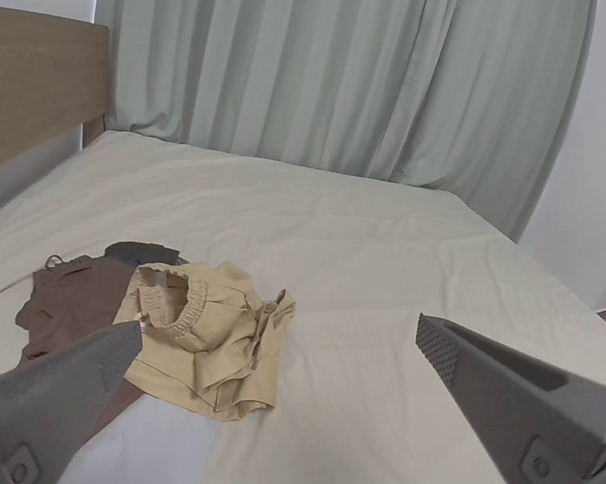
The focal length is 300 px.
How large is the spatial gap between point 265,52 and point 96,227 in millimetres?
1011

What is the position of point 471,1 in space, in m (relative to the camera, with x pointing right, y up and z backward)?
(0.908, 1.160, -1.106)

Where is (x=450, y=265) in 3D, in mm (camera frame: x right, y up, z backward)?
(481, -89, -952)

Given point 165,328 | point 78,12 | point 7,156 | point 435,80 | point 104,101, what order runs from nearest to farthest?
point 165,328
point 7,156
point 78,12
point 104,101
point 435,80

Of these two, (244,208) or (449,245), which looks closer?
(244,208)

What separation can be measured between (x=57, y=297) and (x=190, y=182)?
25.40 inches

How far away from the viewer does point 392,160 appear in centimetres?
154.7

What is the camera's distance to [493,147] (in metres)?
1.66

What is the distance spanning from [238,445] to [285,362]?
16.5 cm

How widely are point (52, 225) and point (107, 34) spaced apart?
91.6cm

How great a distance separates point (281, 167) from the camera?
53.01 inches

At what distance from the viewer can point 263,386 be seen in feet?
1.38

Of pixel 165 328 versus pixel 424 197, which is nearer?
pixel 165 328

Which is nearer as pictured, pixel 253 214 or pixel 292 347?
pixel 292 347

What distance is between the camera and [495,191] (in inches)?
72.14

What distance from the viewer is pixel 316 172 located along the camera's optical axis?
1.42 meters

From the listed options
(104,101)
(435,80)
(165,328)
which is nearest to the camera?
(165,328)

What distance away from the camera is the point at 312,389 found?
484 mm

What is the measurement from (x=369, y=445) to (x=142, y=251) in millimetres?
522

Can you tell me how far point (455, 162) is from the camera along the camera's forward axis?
162.9 cm

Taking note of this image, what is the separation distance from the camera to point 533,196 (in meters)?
1.91

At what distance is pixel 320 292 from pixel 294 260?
0.12 m

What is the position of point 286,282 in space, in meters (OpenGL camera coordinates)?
(-0.037, -0.092, -0.684)
